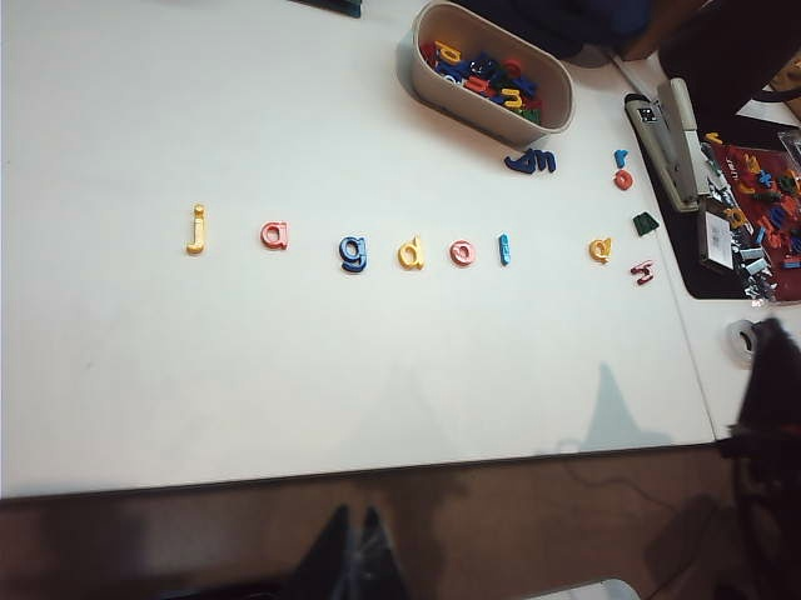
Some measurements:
Give the true size of the grey stapler near (666, 128) along its longest axis.
=> 14.5 centimeters
Camera-to-grey stapler near (666, 128) range?
=> 69.7 centimeters
